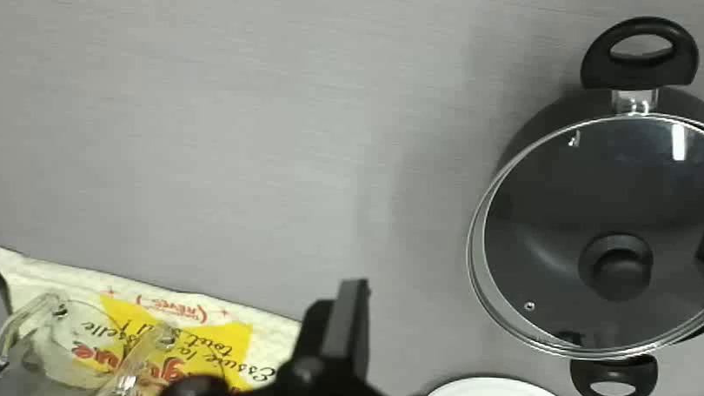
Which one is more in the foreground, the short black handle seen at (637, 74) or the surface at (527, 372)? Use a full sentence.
Checking the short black handle seen at (637, 74) against the surface at (527, 372), the one with less depth is the short black handle seen at (637, 74).

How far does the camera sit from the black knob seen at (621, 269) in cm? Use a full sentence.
From the viewpoint of this photo, the black knob seen at (621, 269) is 48.9 cm away.

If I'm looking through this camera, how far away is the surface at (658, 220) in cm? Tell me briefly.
The depth of the surface at (658, 220) is 52.9 cm.

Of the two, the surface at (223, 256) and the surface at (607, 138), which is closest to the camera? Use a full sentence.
Measured from the camera, the closer of the surface at (223, 256) and the surface at (607, 138) is the surface at (607, 138).

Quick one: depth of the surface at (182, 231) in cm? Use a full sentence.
From where the picture was taken, the surface at (182, 231) is about 82.1 cm away.

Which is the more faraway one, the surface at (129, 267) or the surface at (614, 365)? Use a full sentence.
Ranking the surface at (129, 267) and the surface at (614, 365) by depth, the farther comes out as the surface at (129, 267).

